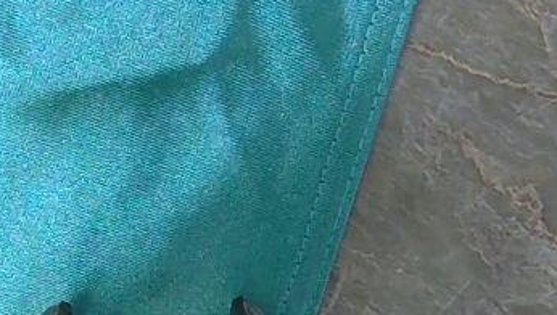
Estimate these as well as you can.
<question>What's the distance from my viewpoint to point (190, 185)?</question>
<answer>about 5.8 inches</answer>
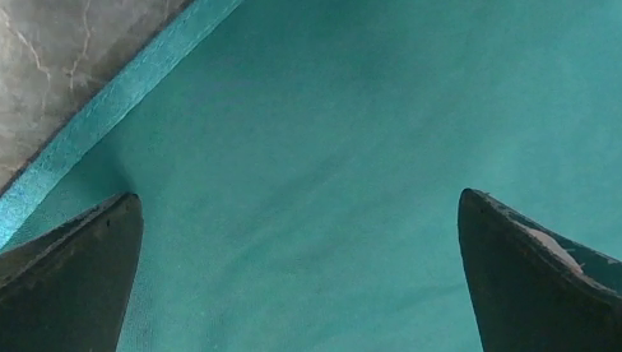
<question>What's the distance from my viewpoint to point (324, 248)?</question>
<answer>about 7.6 inches</answer>
